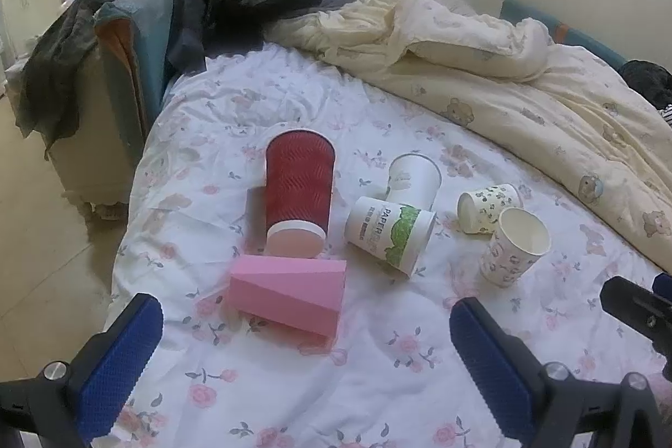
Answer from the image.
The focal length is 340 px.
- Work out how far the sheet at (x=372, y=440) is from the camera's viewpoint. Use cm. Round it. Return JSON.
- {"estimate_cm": 21}
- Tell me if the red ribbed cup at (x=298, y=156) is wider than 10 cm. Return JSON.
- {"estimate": false}
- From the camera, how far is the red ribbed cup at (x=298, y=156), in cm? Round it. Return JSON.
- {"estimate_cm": 37}
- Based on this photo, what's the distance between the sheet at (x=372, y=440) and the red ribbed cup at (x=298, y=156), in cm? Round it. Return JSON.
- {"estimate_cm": 29}
